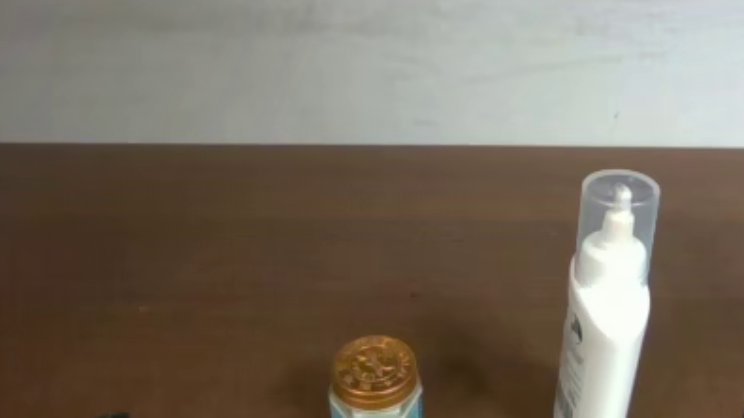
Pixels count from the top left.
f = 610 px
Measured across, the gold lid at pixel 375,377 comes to 1.5 in.
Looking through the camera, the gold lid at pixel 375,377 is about 10.8 in away.
